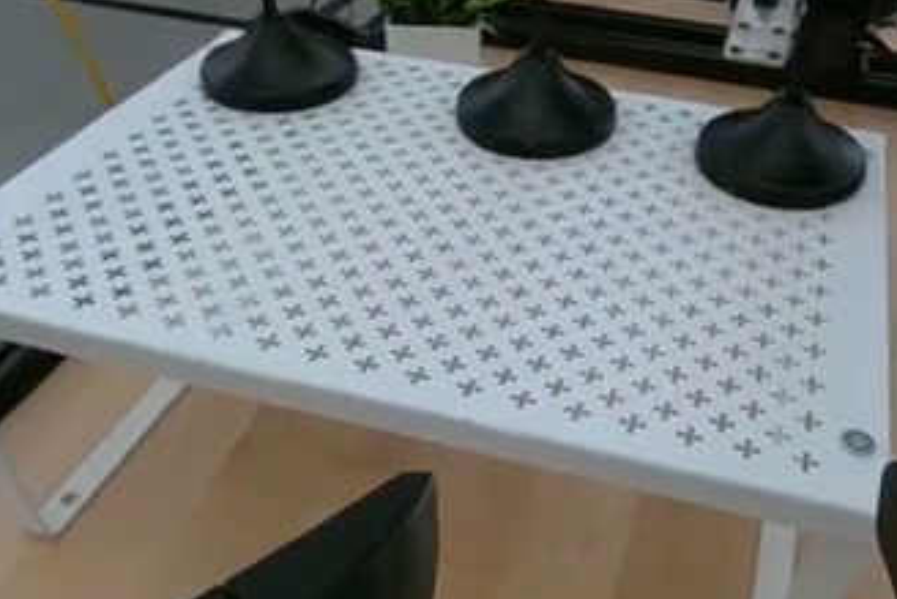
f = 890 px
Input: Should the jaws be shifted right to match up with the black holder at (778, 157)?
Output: yes
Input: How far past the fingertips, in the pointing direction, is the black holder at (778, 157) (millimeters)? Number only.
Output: 249
